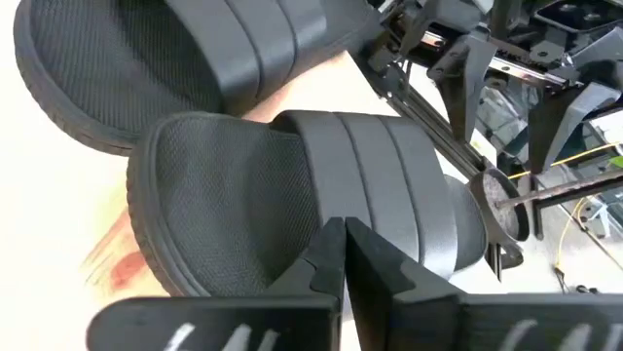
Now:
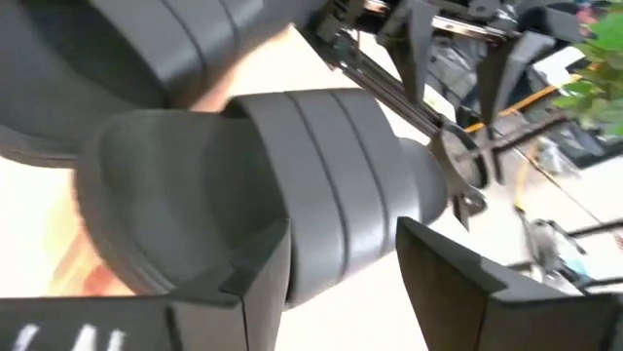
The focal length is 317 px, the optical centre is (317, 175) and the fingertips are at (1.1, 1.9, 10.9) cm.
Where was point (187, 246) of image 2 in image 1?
[217, 247]
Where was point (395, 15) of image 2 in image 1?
[451, 50]
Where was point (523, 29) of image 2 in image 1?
[586, 80]
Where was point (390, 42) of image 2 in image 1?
[443, 77]
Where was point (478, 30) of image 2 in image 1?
[536, 76]
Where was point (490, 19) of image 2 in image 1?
[550, 66]
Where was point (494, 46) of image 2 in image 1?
[551, 94]
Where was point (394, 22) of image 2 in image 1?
[449, 58]
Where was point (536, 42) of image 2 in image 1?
[600, 94]
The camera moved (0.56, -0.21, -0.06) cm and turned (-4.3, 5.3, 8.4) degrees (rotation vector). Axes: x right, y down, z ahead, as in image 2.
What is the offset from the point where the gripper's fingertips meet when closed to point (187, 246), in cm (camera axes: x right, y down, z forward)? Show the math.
Same point in image 1: (217, 247)
Lens distortion: small
Without the rotation = (217, 247) rotated by (4.3, -5.3, -8.4) degrees = (196, 240)
Disparity in x = 196 - 187 = 9 px, too small to triangulate
Depth by eye ≈ 12.6 cm
Right of the camera = (x - centre x) × depth / focal length = (187 - 317) × 12.6 / 317 = -5.2 cm
Down from the camera = (y - centre y) × depth / focal length = (246 - 175) × 12.6 / 317 = 2.8 cm
From the fingertips = (right, down, depth) - fingertips = (-5.2, 2.8, 12.6) - (1.1, 1.9, 10.9) = (-6.3, 0.9, 1.7) cm
Is that point where the fingertips would close? no
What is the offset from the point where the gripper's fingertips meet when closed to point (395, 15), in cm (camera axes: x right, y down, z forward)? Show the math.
Same point in image 1: (451, 50)
Lens distortion: small
Without the rotation = (451, 50) rotated by (4.3, -5.3, -8.4) degrees = (401, 10)
Disparity in x = 401 - 395 = 6 px, too small to triangulate
Depth by eye ≈ 24.7 cm
Right of the camera = (x - centre x) × depth / focal length = (395 - 317) × 24.7 / 317 = 6.1 cm
Down from the camera = (y - centre y) × depth / focal length = (15 - 175) × 24.7 / 317 = -12.5 cm
From the fingertips = (right, down, depth) - fingertips = (6.1, -12.5, 24.7) - (1.1, 1.9, 10.9) = (5.0, -14.4, 13.8) cm
Is that point where the fingertips would close? no
